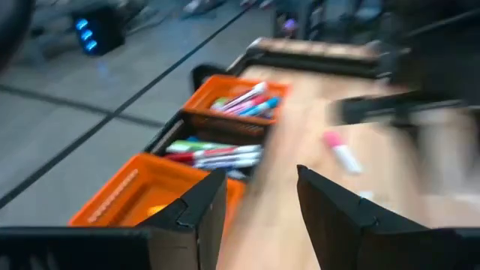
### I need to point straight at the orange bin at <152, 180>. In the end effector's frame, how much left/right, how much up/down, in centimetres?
left: 13.3 and down: 11.3

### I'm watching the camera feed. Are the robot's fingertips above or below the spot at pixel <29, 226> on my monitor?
above

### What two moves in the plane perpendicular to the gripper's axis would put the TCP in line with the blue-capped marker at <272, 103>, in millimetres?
right: 41 and down: 32

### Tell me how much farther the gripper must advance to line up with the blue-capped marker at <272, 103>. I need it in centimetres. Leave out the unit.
30.9

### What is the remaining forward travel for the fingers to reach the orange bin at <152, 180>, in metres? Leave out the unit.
0.195

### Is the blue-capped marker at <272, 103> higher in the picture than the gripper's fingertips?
yes

